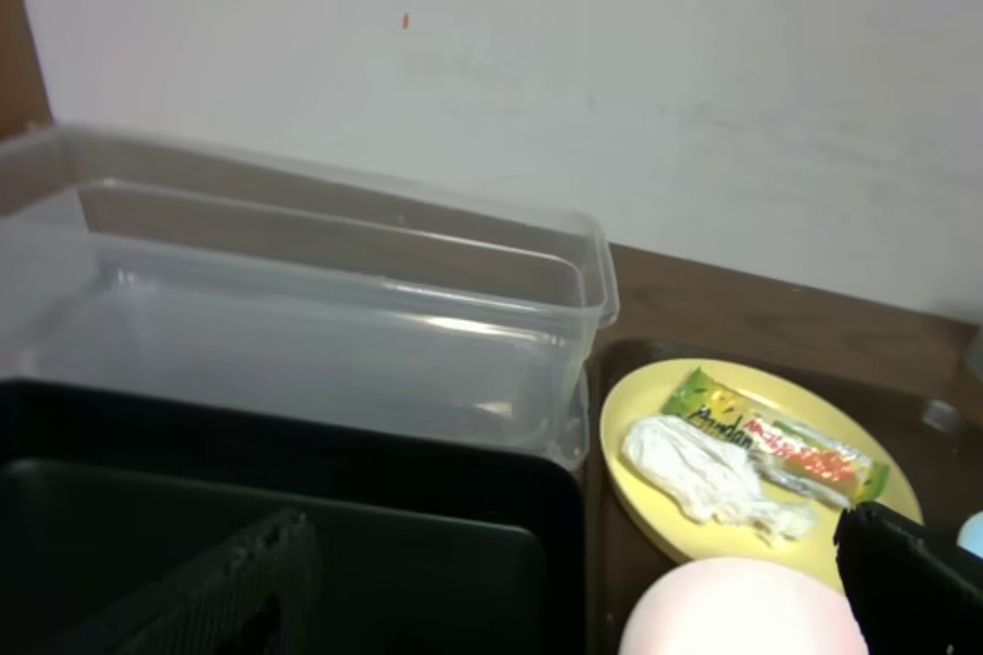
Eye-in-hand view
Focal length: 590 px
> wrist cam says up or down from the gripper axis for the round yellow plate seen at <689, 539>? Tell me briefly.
Direction: down.
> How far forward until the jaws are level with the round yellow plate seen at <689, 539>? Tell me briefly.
15.2 centimetres in the pointing direction.
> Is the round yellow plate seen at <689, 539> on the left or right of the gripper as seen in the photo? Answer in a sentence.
I'm going with right.
